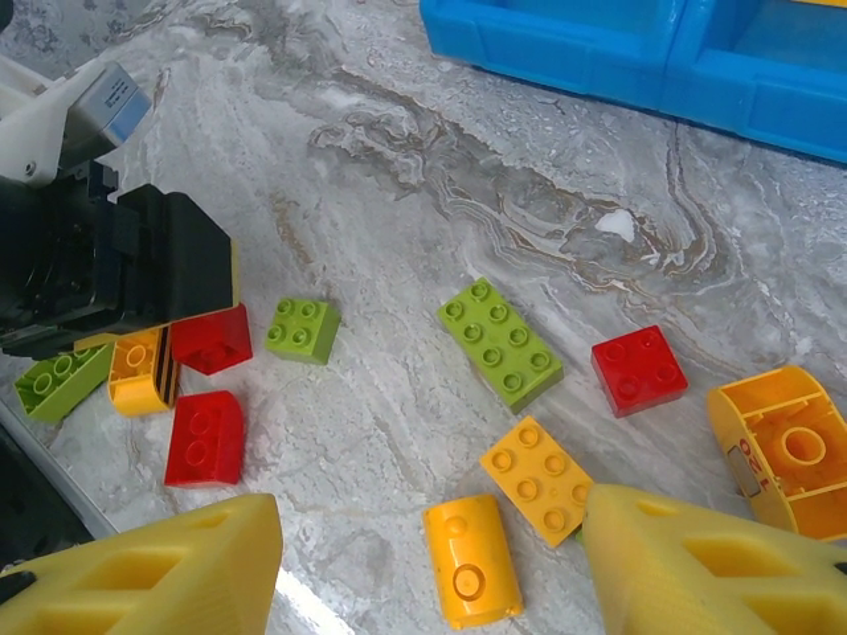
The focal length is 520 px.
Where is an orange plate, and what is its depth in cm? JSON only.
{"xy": [535, 478], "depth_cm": 22.3}
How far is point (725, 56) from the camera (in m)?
0.240
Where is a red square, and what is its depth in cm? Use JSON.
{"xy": [639, 372], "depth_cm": 22.9}
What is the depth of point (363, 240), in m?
0.324
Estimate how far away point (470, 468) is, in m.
0.250
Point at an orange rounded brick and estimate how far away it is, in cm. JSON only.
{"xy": [474, 577], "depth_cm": 20.2}
